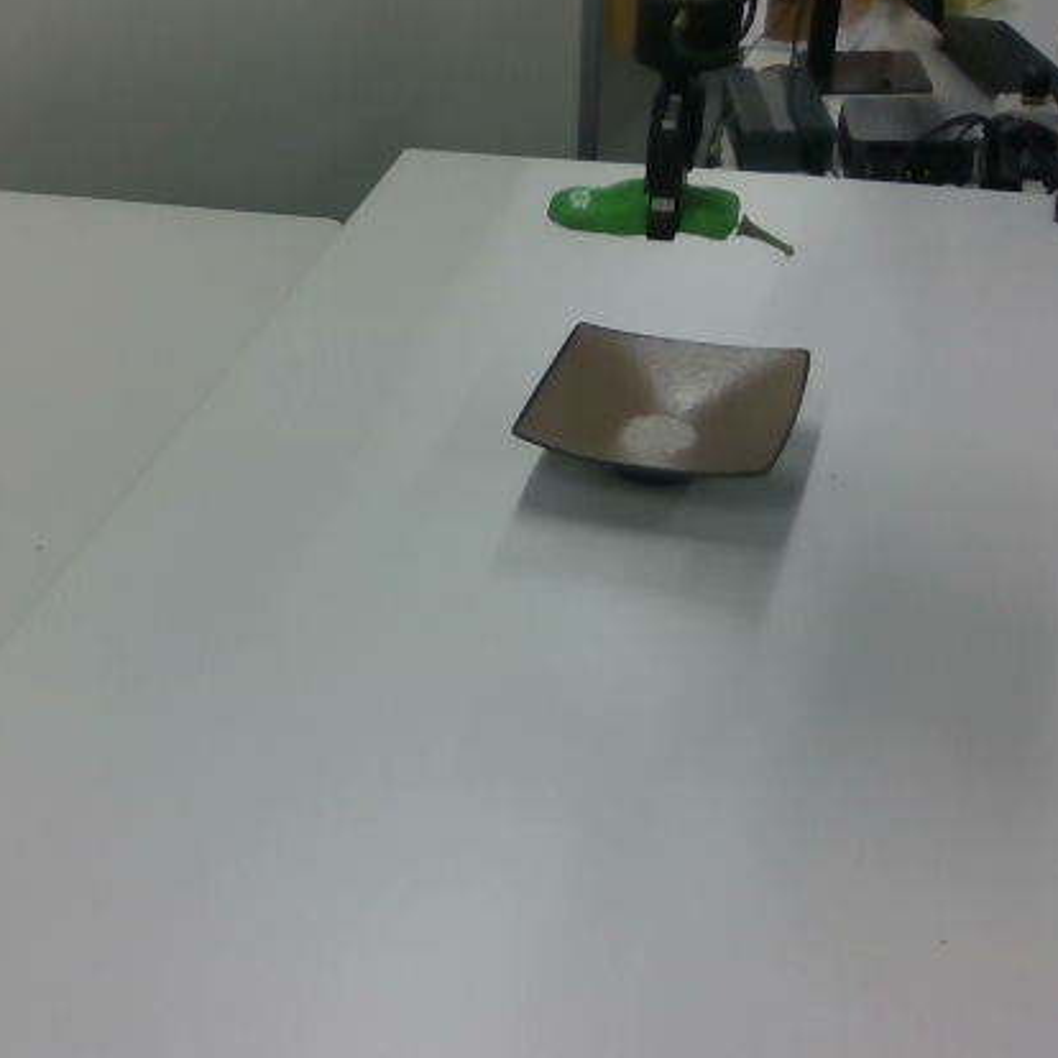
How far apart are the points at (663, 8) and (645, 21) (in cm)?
2.0
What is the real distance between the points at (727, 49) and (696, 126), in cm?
5.8
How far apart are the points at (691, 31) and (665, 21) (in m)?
0.019
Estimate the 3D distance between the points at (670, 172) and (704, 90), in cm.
7.0
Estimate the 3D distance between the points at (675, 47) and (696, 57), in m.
0.016
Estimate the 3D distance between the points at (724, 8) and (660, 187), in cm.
12.8
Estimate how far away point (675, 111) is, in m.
1.110
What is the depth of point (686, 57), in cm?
109.8
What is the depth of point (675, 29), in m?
1.091
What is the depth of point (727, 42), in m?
1.098
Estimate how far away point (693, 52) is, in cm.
109.6
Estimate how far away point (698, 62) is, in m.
1.099
